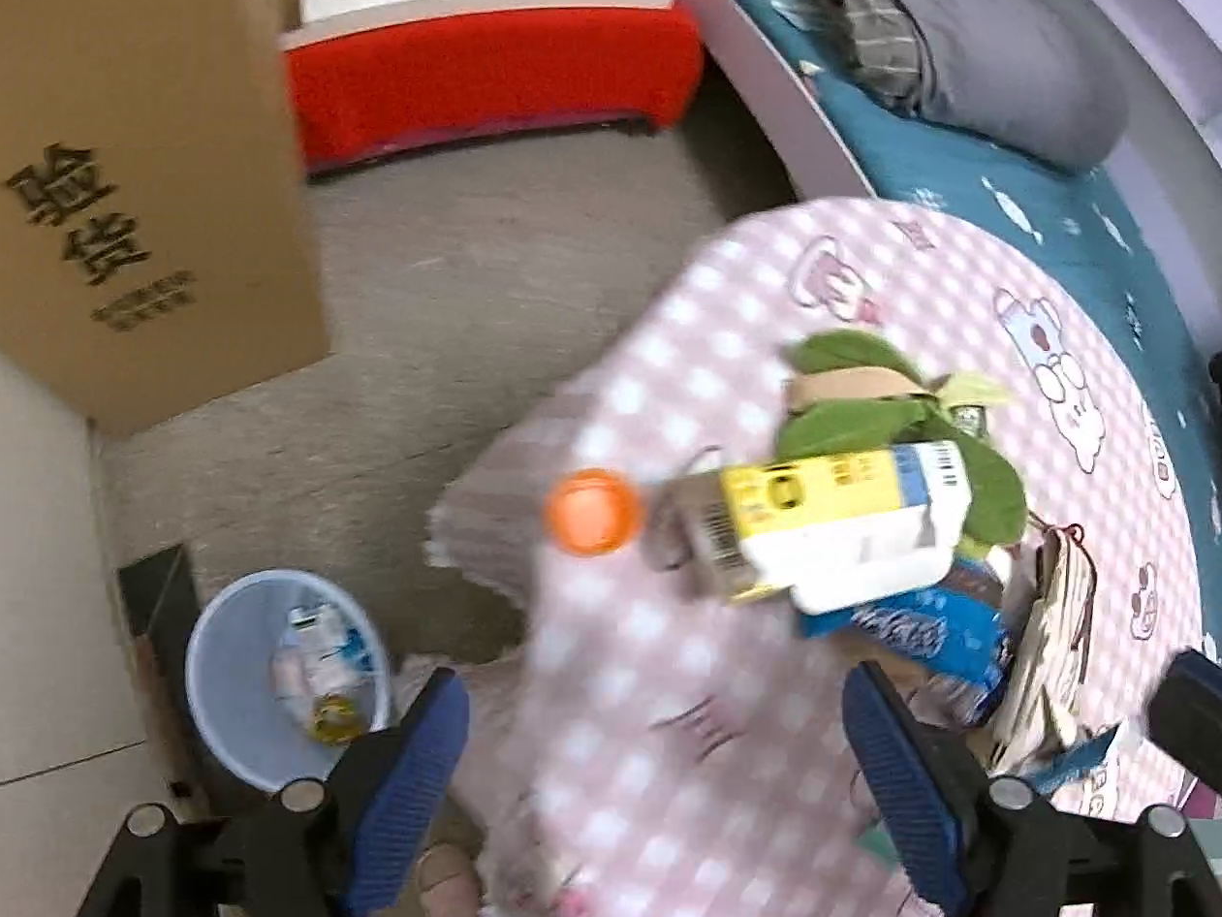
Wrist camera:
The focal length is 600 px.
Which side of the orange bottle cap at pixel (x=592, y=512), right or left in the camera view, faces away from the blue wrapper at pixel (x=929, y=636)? left
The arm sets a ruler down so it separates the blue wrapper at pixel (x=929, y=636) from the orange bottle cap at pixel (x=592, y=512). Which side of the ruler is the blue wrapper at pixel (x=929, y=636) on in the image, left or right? right
